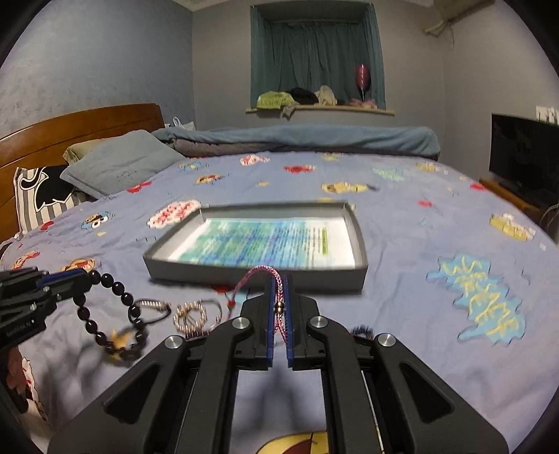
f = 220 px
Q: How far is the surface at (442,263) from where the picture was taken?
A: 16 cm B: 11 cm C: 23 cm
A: C
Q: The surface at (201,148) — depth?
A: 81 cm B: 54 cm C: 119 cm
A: C
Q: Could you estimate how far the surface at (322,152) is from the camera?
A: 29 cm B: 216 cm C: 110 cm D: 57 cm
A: C
